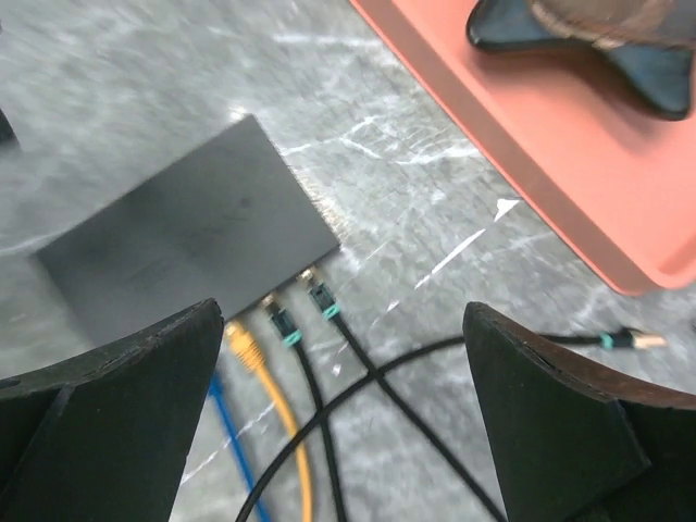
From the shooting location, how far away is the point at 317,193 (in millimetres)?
289

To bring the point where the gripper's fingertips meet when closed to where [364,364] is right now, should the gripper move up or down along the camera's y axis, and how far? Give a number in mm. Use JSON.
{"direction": "down", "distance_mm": 51}

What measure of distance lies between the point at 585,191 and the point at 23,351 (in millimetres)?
383

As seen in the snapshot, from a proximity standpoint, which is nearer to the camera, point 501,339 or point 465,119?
point 501,339

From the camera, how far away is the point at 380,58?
0.297 m

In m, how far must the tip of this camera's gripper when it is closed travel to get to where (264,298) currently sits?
0.126

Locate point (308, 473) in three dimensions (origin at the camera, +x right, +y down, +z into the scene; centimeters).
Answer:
(-3.1, 13.7, 27.2)

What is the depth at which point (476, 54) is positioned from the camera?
0.284 metres

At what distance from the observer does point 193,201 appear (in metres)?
0.259

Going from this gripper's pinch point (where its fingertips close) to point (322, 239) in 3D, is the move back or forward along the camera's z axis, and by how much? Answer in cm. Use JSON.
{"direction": "forward", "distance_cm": 11.3}

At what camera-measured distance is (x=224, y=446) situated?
27.6cm

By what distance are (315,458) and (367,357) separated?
0.074 metres

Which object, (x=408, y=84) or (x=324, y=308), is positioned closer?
(x=324, y=308)

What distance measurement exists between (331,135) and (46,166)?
7.44 inches

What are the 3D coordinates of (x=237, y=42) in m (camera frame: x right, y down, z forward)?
(-0.081, -0.148, 0.291)

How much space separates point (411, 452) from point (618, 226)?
205 mm

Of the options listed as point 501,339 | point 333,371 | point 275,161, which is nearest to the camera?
point 501,339

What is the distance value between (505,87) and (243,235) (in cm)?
19.8

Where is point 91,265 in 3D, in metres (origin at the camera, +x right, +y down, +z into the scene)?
(-0.158, 0.004, 0.253)

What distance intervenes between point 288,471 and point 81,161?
9.67 inches

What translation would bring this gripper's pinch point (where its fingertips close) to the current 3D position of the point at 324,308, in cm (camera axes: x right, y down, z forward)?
(-1.5, 1.3, 12.0)

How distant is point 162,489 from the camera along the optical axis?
0.107 metres

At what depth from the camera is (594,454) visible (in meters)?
0.068

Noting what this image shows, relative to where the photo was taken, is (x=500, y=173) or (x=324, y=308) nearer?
(x=324, y=308)

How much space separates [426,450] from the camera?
0.285 metres

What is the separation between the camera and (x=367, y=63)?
0.296 metres

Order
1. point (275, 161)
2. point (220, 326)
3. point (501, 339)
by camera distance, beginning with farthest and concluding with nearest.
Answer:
point (275, 161) > point (220, 326) > point (501, 339)
